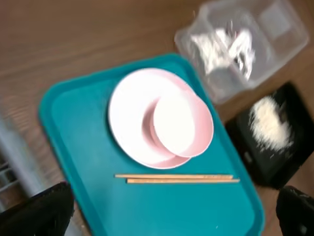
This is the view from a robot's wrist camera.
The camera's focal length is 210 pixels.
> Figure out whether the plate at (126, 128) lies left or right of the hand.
Left
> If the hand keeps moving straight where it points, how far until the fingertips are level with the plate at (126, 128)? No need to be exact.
0.25 m
